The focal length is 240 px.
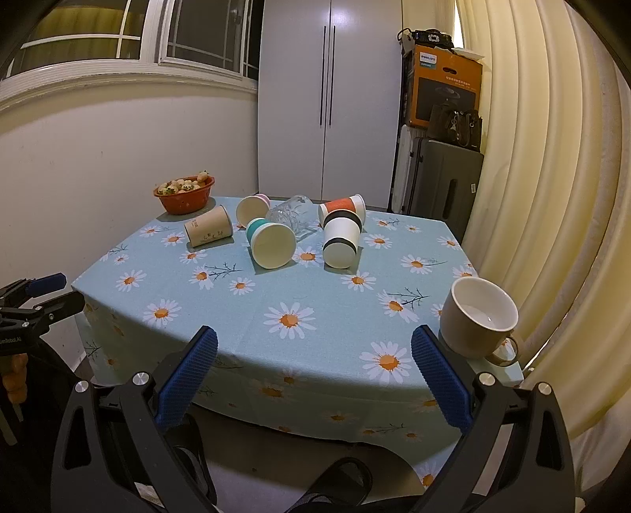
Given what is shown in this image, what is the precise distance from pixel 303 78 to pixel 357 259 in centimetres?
156.9

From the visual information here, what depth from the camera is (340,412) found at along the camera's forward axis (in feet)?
0.89

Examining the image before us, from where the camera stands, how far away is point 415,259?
43.7 cm

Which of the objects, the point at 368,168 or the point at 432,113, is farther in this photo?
the point at 368,168

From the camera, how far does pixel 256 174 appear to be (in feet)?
5.92

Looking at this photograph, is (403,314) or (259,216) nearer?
(403,314)

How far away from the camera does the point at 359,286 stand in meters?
0.37

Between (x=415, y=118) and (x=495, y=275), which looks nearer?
(x=495, y=275)

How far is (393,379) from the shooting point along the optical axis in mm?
229

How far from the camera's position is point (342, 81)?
1299 mm

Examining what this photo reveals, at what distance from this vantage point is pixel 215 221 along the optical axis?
43.9cm

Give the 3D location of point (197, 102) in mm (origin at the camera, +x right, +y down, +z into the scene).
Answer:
(-578, -807, 918)

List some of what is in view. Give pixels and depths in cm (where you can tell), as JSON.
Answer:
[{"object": "handbag", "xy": [455, 126], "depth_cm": 93.7}, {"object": "window", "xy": [130, 35]}, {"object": "appliance box", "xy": [445, 92], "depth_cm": 97.4}, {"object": "tabletop", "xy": [275, 347], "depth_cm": 26.6}, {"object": "white double-door wardrobe", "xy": [329, 94], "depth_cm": 136.9}, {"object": "suitcase", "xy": [443, 185], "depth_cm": 108.1}]

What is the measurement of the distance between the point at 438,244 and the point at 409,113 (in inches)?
43.96

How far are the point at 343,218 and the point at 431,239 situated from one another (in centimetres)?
24.3

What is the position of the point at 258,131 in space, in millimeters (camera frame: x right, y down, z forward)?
(-400, -979, 1592)

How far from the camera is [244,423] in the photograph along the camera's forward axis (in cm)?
52.8

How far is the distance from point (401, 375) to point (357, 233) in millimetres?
250
